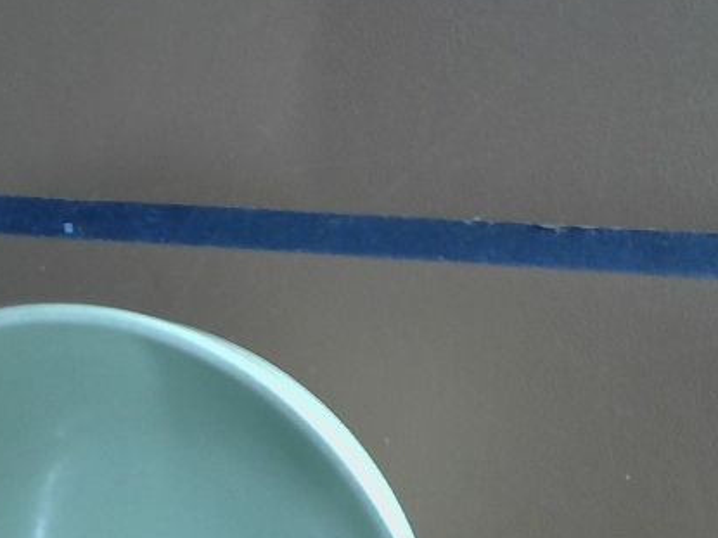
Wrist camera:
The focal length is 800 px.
distance from the surface at (713, 156) to the surface at (673, 251) is roughly 0.023 metres
The surface at (673, 251) is at a depth of 0.179 metres.
The direct distance between the surface at (687, 336) and the surface at (205, 429) works out to 0.112 metres.
The surface at (687, 173) has a depth from the camera of 0.178 metres.
Judging by eye, the surface at (365, 262) is 0.190 metres from the camera.
